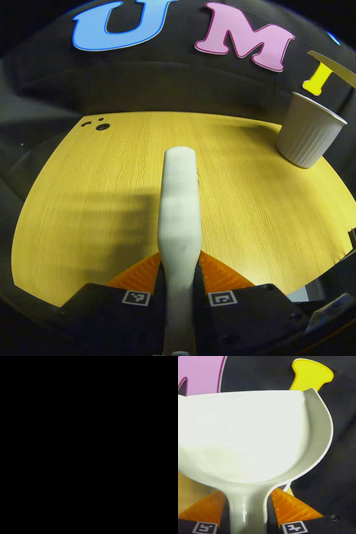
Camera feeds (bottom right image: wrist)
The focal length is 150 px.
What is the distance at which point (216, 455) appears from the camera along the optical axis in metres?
0.167

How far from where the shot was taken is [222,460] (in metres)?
0.166

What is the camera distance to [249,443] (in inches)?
6.92

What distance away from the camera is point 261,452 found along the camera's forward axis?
173 mm

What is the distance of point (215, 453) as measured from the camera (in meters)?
0.168
